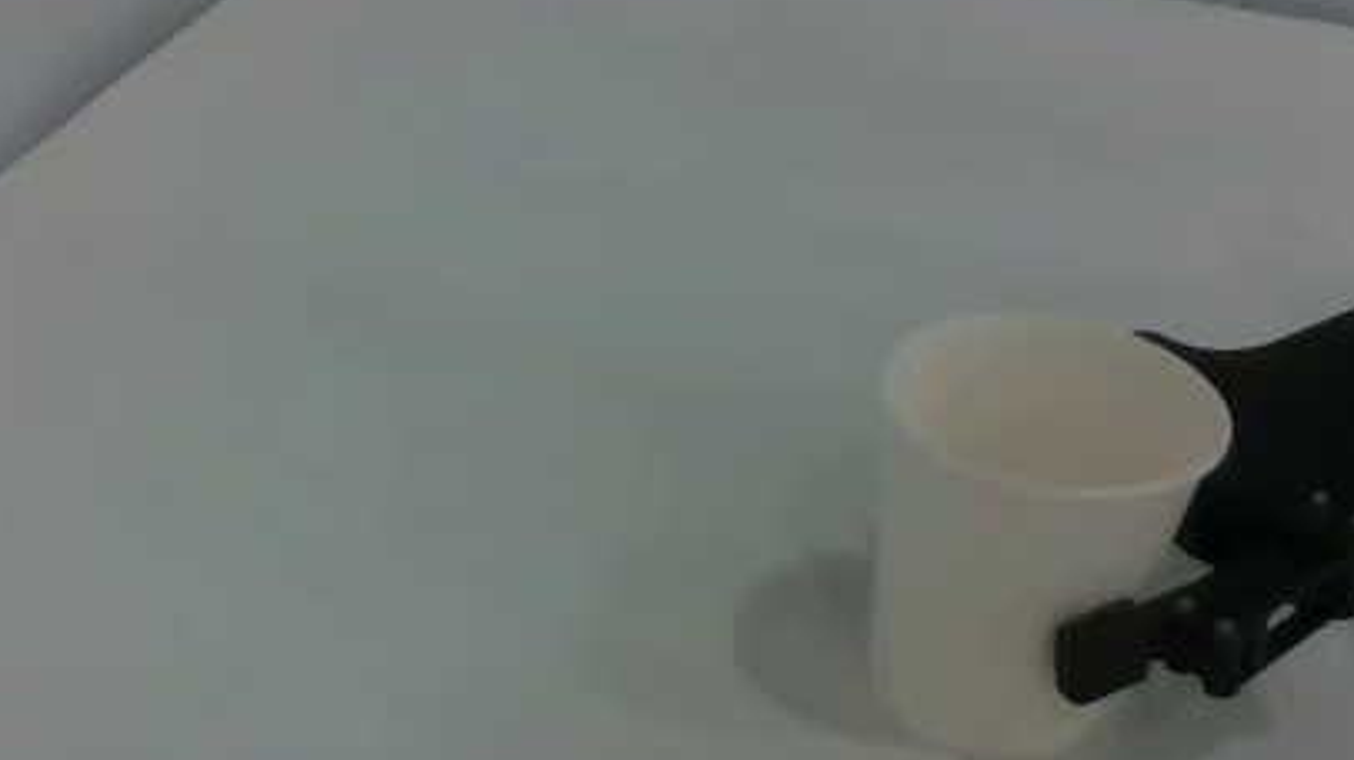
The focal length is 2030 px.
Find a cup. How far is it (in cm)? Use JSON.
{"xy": [1035, 535], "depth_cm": 42.3}
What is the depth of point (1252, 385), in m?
0.461
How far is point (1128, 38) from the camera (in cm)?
82.2
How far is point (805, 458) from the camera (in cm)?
56.5
